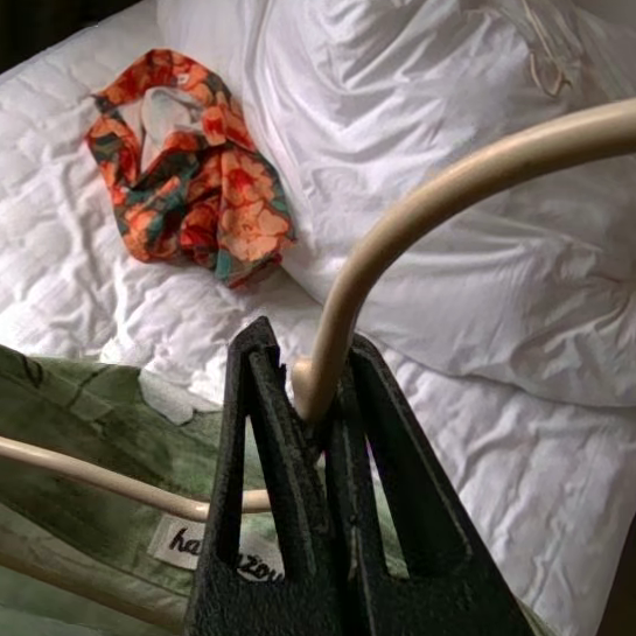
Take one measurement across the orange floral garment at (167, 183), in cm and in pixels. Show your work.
Actual size ≈ 22.9 cm
Endpoints: (115, 213), (250, 136)
Size in the image = √((250 − 115)² + (213 − 136)²) = 155 px
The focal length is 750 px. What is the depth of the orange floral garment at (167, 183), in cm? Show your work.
Distance = focal length × actual size / size in the image = 750 × 22.9 / 155 = 110.8 cm
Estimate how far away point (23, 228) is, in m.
1.056
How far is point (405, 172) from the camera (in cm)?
99.5
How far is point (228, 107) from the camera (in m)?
1.131
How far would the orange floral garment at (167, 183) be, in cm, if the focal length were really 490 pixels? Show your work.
Distance = focal length × actual size / size in the image = 490 × 22.9 / 155 = 72.4 cm
